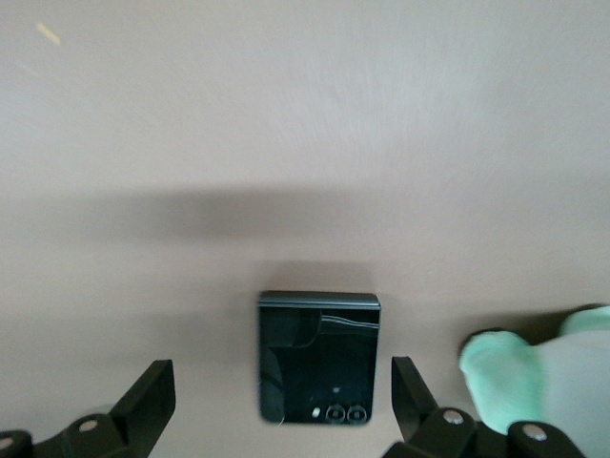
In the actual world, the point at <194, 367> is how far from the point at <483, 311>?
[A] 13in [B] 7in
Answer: [B]
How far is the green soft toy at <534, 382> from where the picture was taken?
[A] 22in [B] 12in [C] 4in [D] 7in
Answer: [D]
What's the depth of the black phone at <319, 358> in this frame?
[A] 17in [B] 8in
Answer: [B]
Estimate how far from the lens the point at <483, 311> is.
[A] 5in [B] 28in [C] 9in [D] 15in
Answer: [C]
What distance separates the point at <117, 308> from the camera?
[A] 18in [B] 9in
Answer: [B]
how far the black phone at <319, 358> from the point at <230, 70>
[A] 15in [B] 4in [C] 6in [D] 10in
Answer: [C]
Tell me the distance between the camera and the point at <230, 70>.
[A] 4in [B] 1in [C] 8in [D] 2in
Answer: [C]
